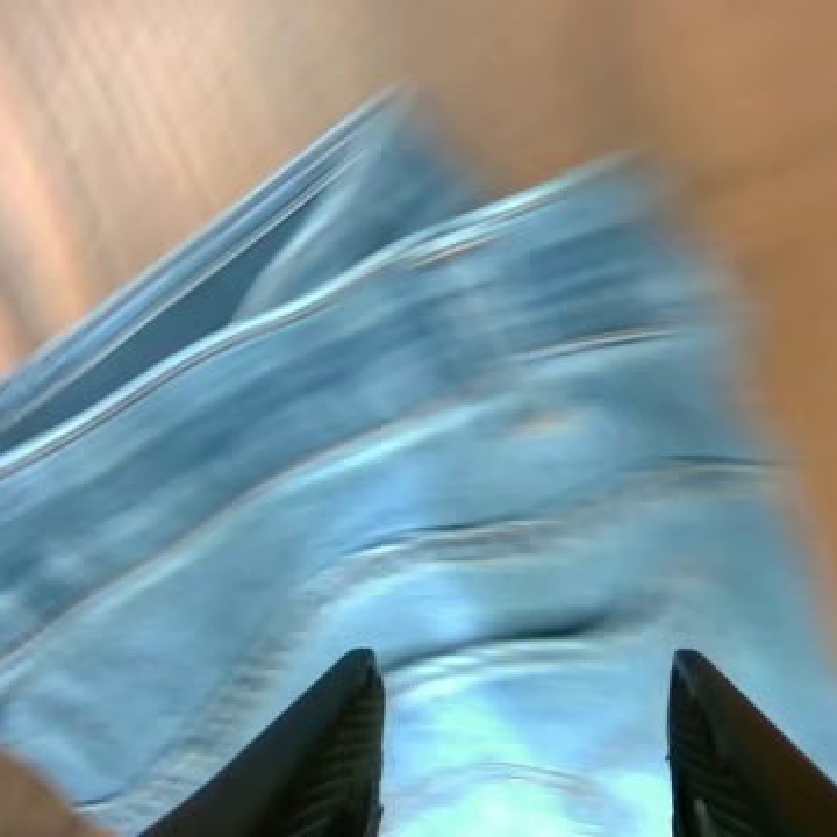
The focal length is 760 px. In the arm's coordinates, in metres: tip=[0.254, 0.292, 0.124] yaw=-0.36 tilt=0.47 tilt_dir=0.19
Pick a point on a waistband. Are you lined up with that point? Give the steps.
Waistband: pixel (559, 275)
Where the gripper would land: (341, 441)
Gap right in the picture ≈ 0.068 m
Gap up in the picture ≈ 0.046 m
Picture right, in the arm's axes = (cos(yaw), sin(yaw)) = (cos(-0.36), sin(-0.36)) = (0.936, -0.352)
Picture up, in the arm's axes = (-sin(yaw), cos(yaw)) = (0.352, 0.936)
Move = gap right × picture right + gap up × picture up = 0.068 × (0.936, -0.352) + 0.046 × (0.352, 0.936) = (0.080, 0.019) m
Target = tip + move = (0.254, 0.292) + (0.080, 0.019) = (0.334, 0.311) m
Distance to move = √(0.080² + 0.019²) = 0.082 m
Lined up (within 0.02 m)? 0.082 ≥ 0.02, so no
